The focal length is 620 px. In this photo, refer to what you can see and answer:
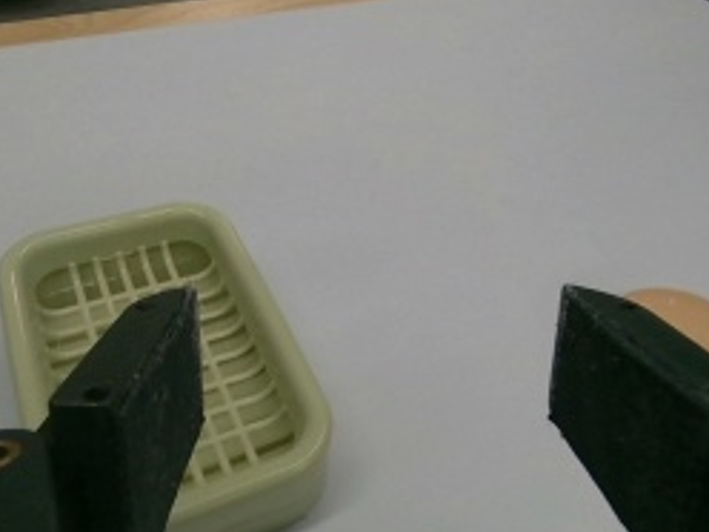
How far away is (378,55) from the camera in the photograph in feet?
1.344

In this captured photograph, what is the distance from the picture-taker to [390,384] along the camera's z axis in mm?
234

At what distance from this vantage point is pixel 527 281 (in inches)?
11.21

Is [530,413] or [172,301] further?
[530,413]

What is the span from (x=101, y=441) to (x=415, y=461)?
6.42 inches

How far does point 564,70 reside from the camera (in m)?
0.430

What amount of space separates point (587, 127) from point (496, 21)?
0.438 ft

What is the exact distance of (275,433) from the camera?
0.637 ft

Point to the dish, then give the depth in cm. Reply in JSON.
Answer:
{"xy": [247, 378], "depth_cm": 20.7}

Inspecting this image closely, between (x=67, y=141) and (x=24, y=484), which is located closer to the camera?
(x=24, y=484)

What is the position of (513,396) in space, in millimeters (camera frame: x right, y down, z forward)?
(60, 50, 240)

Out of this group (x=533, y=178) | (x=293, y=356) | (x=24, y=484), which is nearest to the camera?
(x=24, y=484)

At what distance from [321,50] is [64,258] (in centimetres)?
24.2

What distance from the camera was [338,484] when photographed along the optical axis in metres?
0.203

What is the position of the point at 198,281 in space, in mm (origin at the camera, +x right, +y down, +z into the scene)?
(-60, 6, 236)

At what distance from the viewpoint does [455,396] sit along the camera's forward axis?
235 mm

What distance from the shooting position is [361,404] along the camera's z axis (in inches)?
8.91

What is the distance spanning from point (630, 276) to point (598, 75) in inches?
7.57
